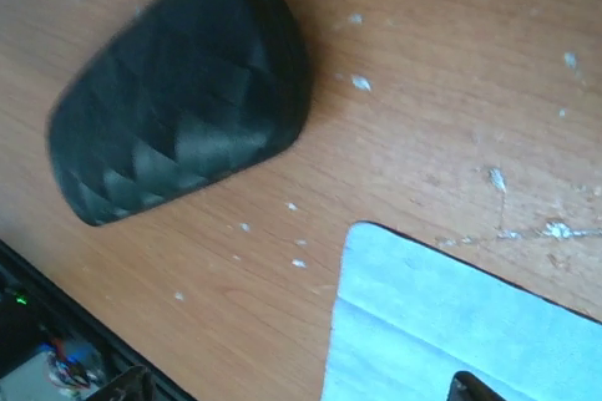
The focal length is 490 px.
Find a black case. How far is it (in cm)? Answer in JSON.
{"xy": [197, 92], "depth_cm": 14.2}
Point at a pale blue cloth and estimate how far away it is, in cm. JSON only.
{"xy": [421, 316], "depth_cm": 17.5}
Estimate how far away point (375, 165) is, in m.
0.158
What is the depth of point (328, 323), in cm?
21.0
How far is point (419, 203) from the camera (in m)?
0.154
